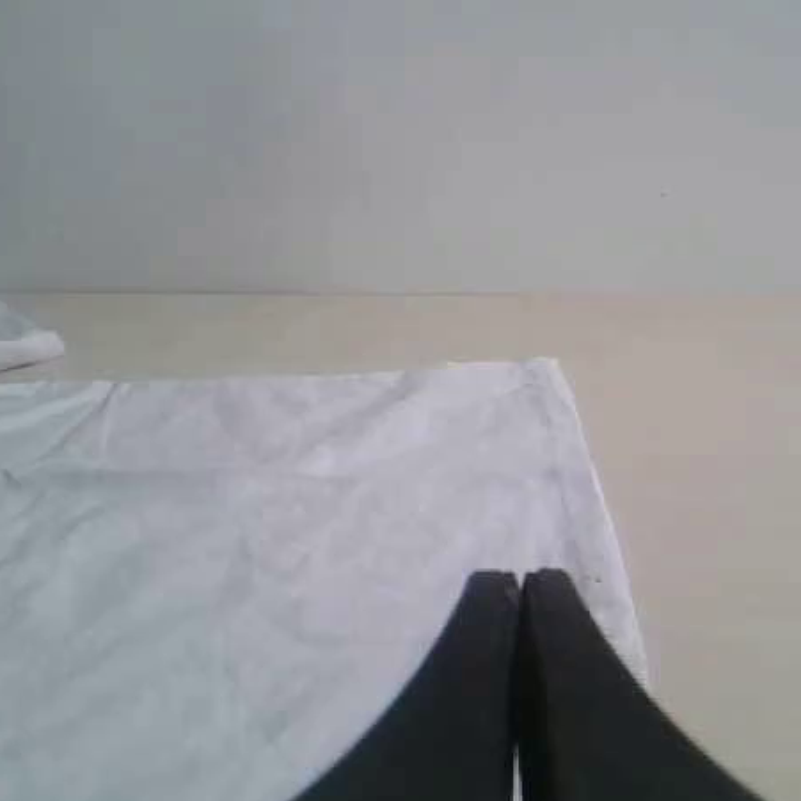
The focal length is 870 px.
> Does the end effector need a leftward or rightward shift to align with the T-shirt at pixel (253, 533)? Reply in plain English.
To bring the tool in line with the T-shirt at pixel (253, 533), nudge it left.
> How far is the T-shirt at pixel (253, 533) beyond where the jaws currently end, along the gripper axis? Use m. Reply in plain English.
The axial distance from the jaws to the T-shirt at pixel (253, 533) is 0.275 meters.
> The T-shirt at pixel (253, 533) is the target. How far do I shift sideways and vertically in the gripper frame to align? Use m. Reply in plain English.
To line the gripper up with the T-shirt at pixel (253, 533) in its own frame, it should move 0.123 meters left and 0.138 meters down.
